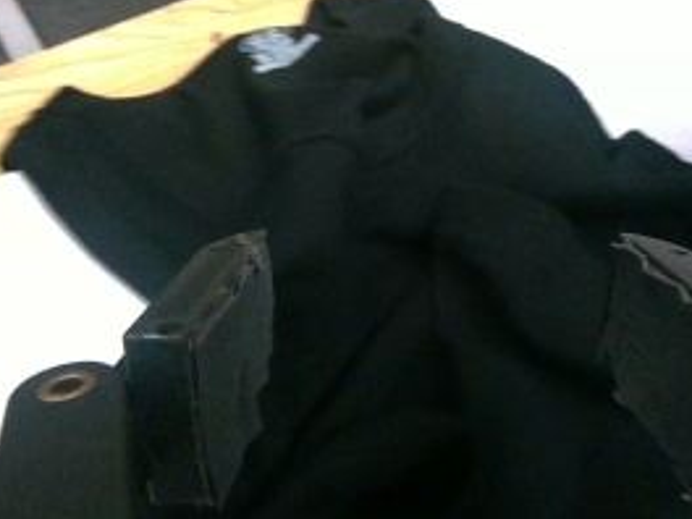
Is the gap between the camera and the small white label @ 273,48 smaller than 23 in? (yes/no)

yes

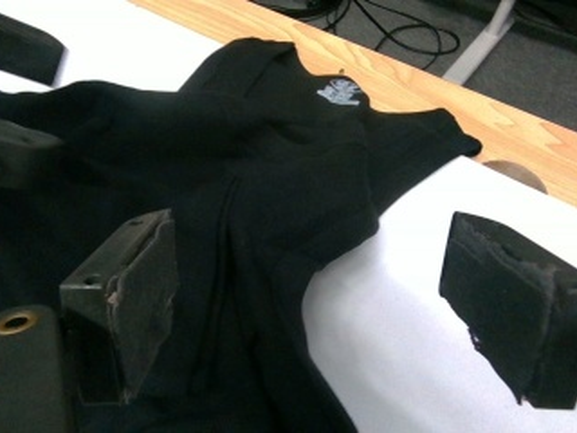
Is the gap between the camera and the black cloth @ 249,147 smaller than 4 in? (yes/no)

no

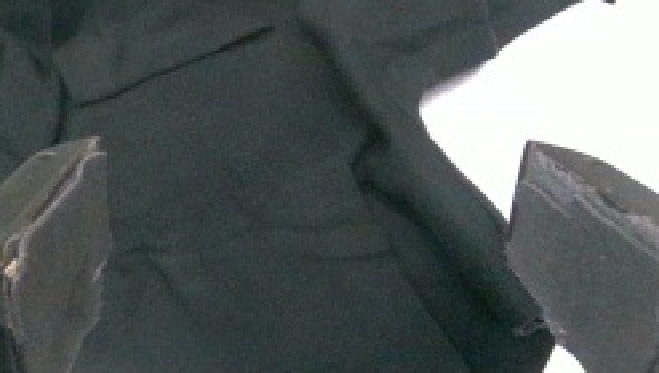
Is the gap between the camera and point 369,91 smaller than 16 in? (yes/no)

yes

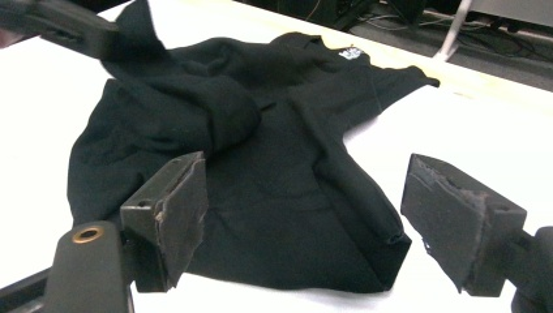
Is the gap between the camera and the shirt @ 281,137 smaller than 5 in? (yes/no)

no

